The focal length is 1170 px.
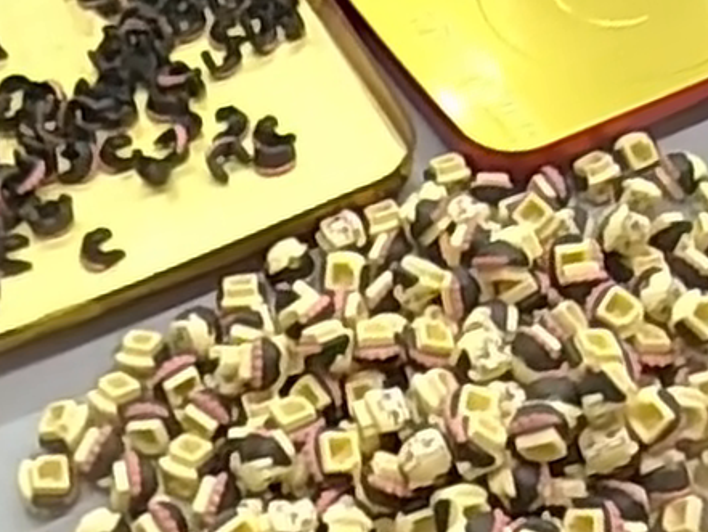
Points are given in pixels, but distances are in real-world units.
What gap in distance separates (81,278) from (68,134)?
0.066 metres

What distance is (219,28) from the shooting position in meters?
0.469

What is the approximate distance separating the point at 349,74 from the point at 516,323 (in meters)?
0.138

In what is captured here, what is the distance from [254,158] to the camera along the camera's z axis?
42.4cm

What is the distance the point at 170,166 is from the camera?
0.422 metres

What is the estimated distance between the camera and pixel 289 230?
39.1 centimetres

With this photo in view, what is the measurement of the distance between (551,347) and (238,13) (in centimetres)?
20.9

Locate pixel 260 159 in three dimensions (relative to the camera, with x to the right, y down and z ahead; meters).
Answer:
(-0.033, -0.039, 0.423)

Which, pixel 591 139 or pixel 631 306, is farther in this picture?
pixel 591 139

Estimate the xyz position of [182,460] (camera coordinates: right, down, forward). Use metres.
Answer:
(-0.050, 0.056, 0.346)

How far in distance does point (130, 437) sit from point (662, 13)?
0.270 meters

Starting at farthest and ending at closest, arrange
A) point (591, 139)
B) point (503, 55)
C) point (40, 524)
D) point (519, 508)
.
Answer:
point (503, 55) → point (591, 139) → point (40, 524) → point (519, 508)

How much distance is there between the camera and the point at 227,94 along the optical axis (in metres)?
0.447

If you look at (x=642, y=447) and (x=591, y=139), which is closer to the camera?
(x=642, y=447)

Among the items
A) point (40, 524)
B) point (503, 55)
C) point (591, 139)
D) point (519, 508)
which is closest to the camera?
point (519, 508)

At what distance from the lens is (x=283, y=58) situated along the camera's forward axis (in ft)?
1.501

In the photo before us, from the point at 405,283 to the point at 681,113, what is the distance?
0.133 meters

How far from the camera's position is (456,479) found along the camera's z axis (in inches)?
12.38

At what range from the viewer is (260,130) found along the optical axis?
42.9cm

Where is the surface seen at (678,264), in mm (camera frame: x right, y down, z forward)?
(106, -1, 378)

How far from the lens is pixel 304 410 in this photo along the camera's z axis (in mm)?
342

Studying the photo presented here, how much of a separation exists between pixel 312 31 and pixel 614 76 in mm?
121
